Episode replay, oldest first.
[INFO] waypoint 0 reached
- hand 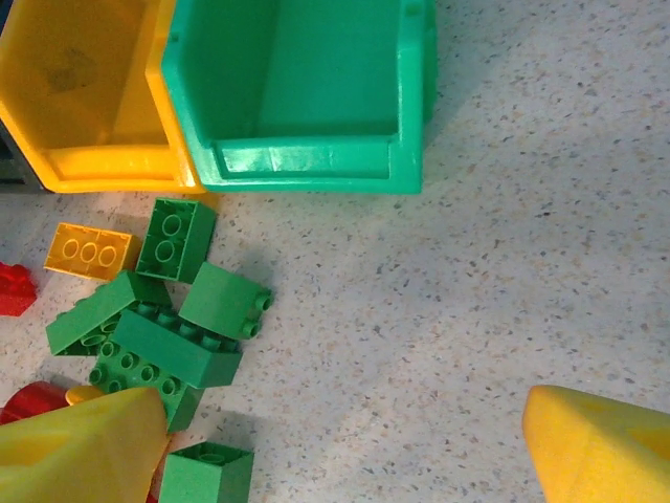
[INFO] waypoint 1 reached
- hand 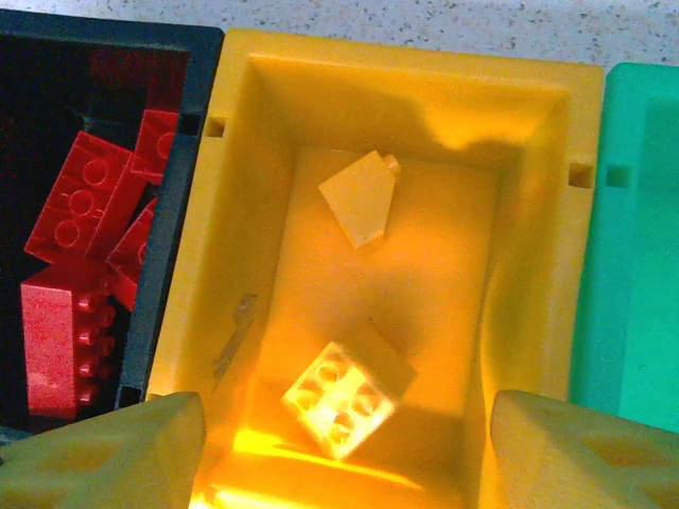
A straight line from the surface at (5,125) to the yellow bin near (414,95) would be 17.8 centimetres long.
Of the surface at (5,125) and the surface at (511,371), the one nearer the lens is the surface at (511,371).
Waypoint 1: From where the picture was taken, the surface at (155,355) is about 12.8 centimetres away.
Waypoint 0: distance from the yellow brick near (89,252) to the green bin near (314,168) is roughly 16.1 centimetres
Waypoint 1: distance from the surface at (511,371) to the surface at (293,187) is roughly 12.9 centimetres
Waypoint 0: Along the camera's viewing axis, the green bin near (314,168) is 20.4 centimetres out.
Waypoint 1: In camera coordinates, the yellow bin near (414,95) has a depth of 14.2 centimetres.
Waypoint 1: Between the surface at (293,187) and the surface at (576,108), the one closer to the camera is the surface at (576,108).
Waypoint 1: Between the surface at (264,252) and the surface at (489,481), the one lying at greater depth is the surface at (264,252).
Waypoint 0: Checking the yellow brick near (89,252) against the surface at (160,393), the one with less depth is the surface at (160,393).
